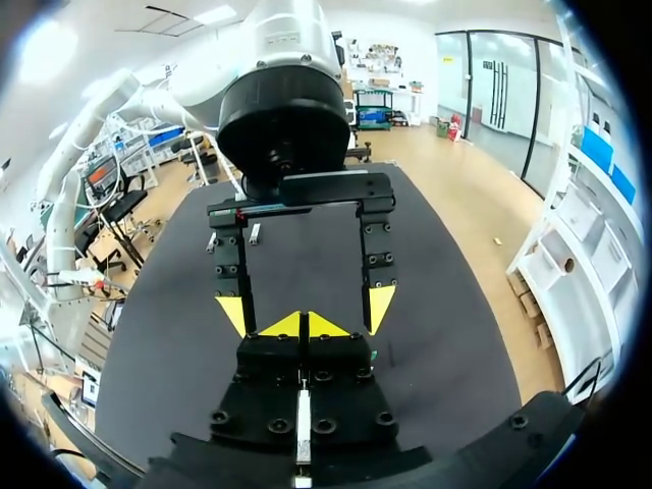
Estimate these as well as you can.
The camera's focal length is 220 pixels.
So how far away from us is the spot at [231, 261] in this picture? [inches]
5.9
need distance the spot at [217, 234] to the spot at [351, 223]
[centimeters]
30.4
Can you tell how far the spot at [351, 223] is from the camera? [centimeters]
41.7
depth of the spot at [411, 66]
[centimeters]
277.9
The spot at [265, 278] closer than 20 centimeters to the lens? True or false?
False.
